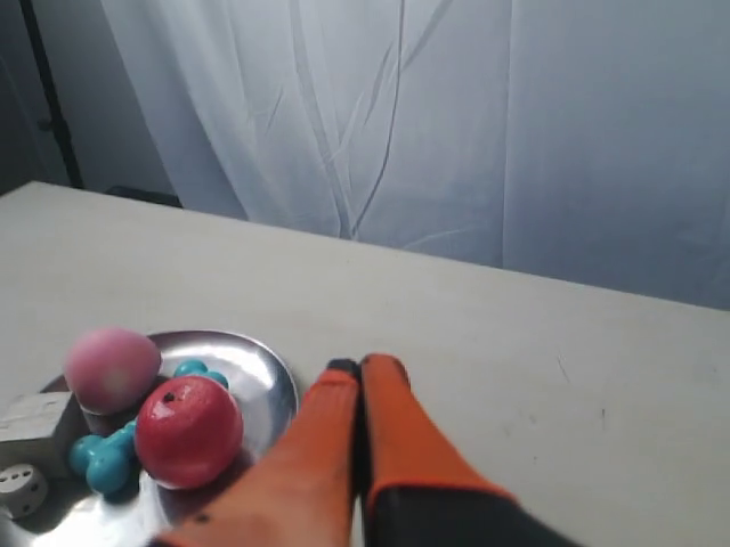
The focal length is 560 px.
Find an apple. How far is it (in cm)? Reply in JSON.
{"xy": [188, 435], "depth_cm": 41.6}
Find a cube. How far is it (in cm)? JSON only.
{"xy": [41, 424], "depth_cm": 45.1}
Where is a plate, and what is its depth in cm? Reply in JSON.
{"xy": [74, 517], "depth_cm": 42.8}
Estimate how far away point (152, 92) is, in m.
0.947
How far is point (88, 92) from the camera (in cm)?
101.7
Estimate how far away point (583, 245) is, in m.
0.732
